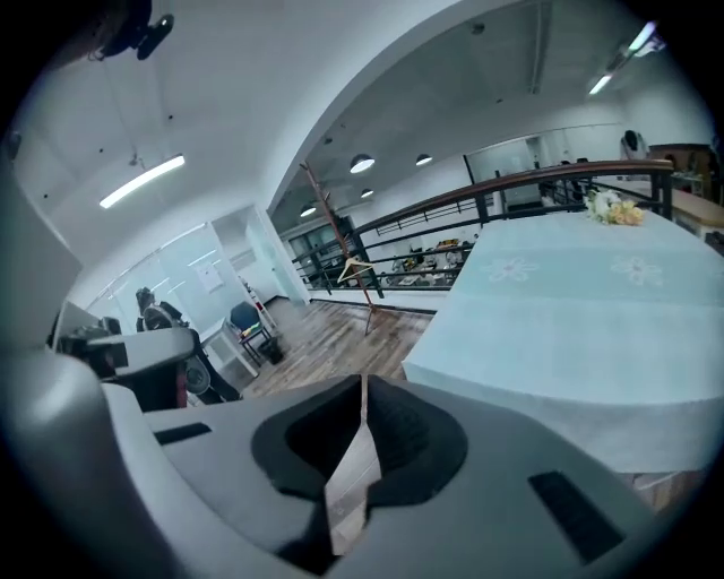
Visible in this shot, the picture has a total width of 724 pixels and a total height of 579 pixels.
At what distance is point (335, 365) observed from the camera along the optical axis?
59.29 inches

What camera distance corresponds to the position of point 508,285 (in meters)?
0.340

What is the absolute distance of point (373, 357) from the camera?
4.607 ft

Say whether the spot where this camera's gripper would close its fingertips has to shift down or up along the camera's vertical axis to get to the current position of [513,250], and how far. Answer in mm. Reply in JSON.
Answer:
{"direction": "up", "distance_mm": 192}

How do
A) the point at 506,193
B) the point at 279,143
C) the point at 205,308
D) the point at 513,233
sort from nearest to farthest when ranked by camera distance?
the point at 513,233 < the point at 279,143 < the point at 205,308 < the point at 506,193

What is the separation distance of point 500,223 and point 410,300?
47.26 inches

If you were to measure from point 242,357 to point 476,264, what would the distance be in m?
2.344

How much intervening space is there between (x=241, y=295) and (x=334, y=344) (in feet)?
6.983

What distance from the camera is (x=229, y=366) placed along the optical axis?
2360mm

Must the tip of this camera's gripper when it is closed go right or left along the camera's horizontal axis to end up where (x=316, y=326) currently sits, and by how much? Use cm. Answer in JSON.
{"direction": "left", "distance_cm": 68.4}

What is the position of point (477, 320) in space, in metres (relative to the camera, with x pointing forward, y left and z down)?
(0.302, -0.227, 0.058)

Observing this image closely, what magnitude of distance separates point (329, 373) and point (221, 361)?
2.508 metres

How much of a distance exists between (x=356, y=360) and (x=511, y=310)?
135.9 cm

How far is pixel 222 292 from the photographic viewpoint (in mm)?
2490

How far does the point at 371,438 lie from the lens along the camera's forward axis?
806 mm

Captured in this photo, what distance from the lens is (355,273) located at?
1.587 metres

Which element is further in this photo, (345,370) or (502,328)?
(345,370)

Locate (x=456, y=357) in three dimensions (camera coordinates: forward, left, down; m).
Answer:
(0.256, -0.155, 0.111)

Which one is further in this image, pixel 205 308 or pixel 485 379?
pixel 205 308

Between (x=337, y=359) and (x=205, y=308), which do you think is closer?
(x=337, y=359)

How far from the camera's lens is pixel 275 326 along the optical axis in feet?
10.345

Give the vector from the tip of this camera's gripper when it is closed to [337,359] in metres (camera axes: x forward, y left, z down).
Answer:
(1.476, 0.245, 0.599)

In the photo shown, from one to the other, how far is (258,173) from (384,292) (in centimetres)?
305.7

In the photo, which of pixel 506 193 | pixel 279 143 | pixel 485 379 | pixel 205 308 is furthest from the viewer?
pixel 506 193

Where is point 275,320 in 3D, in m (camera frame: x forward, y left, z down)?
(3.504, 1.944, 0.638)

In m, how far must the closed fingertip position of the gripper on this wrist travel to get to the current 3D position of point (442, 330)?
0.276

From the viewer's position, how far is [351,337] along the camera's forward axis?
5.941 ft
